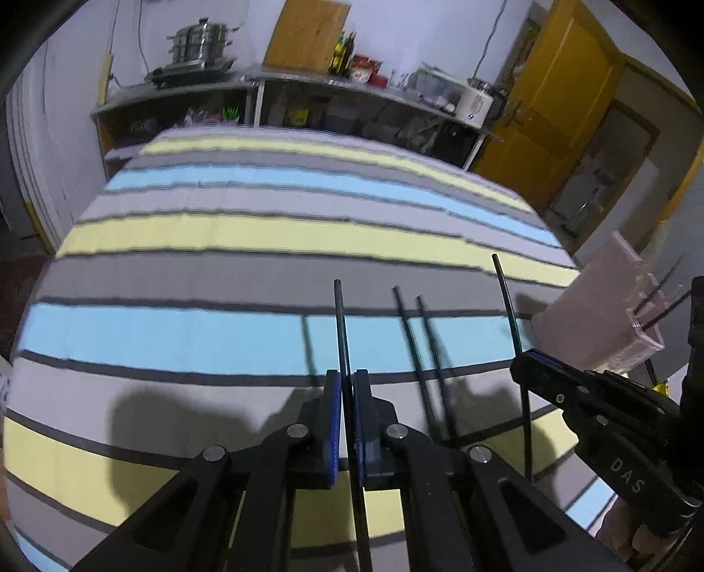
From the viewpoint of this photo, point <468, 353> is 20.0 cm away.
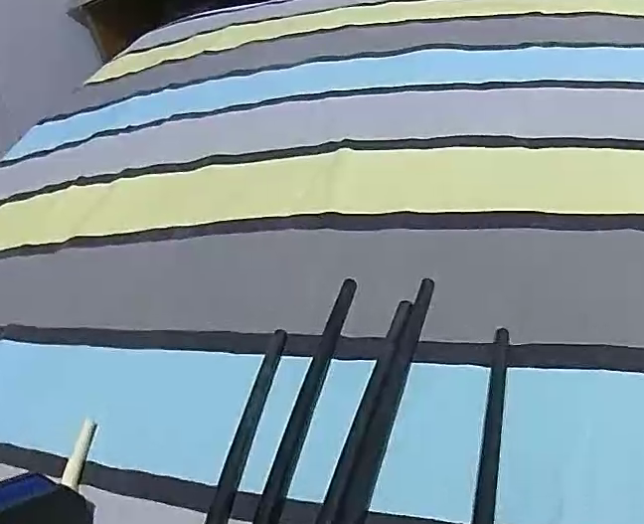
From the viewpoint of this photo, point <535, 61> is 27.9 cm away.
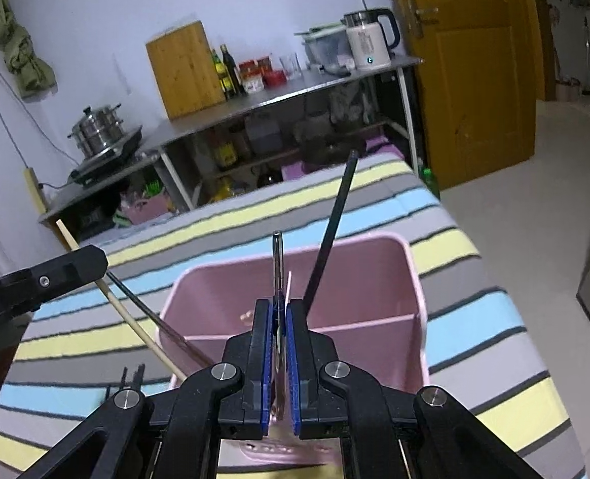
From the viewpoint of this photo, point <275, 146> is 149.3 cm away.
